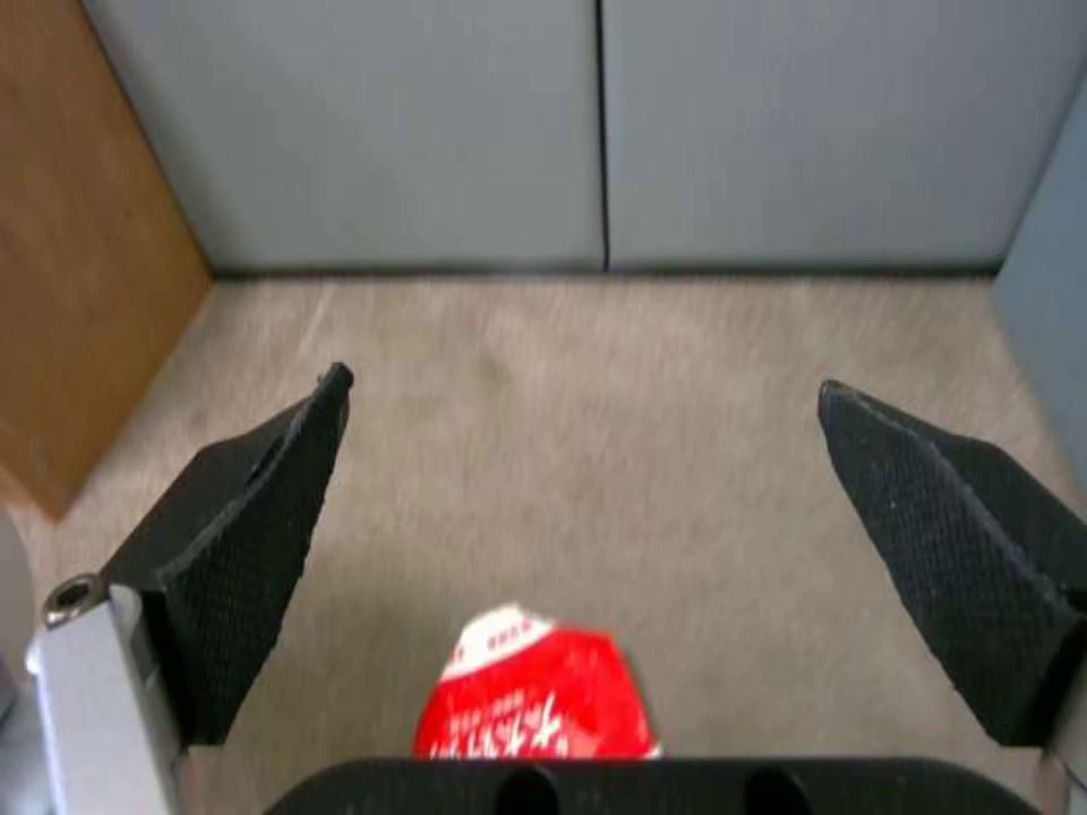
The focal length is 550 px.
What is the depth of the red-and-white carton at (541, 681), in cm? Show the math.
Actual size ≈ 13.5 cm
Edges: (436, 681), (635, 681)
Size in the image = 635 - 436 = 199 px
Depth = focal length × actual size / size in the image = 550 × 13.5 / 199 = 37.3 cm
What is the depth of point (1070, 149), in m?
0.457
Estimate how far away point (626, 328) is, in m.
0.614
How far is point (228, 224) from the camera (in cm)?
72.4
